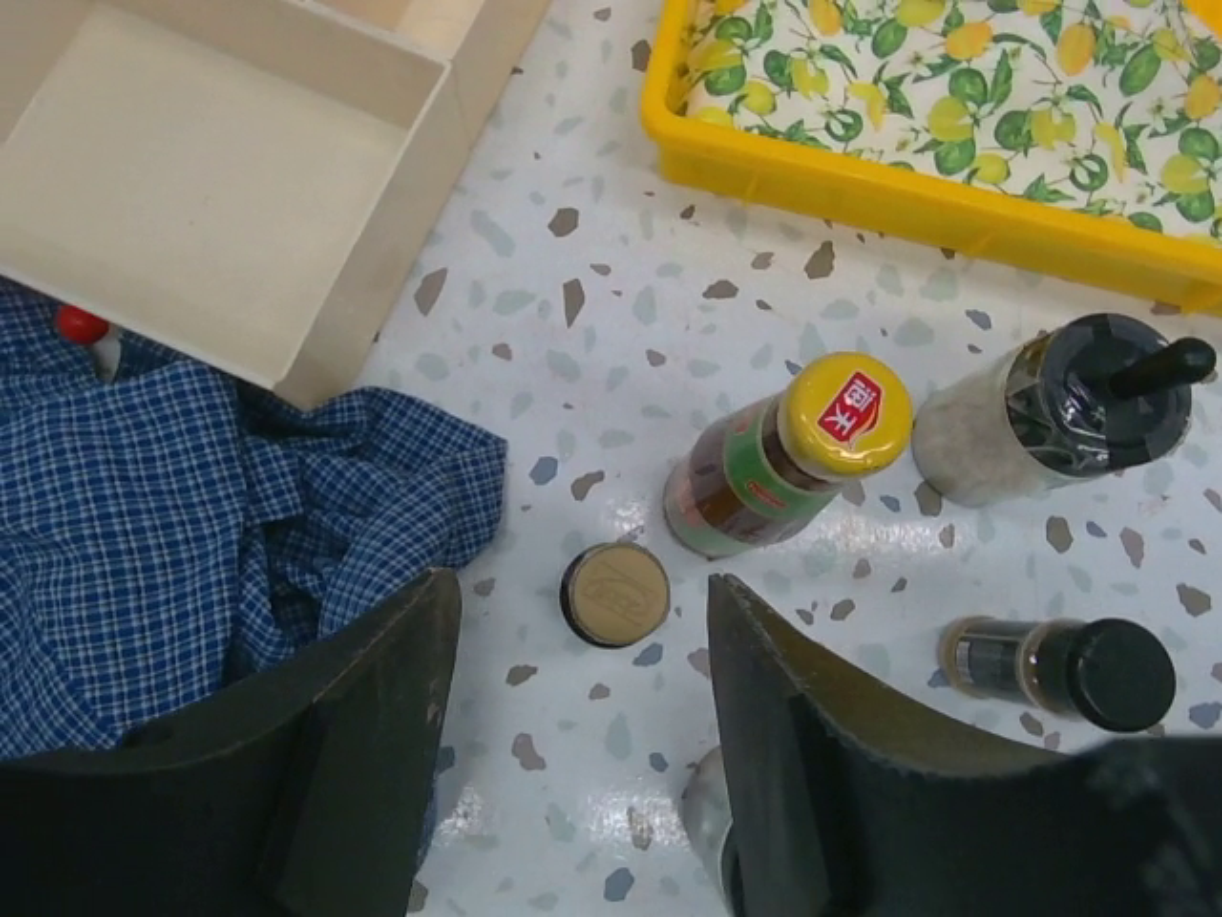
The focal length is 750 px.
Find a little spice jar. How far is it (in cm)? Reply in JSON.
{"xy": [1104, 673], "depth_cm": 26.5}
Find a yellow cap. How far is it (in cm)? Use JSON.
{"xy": [846, 409], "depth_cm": 18.9}
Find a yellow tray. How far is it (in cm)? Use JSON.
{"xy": [722, 161], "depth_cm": 35.5}
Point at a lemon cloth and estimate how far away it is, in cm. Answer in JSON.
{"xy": [1079, 106], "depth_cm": 38.2}
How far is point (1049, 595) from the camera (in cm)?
37.8
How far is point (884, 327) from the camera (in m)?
0.40
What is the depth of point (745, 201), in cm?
40.2
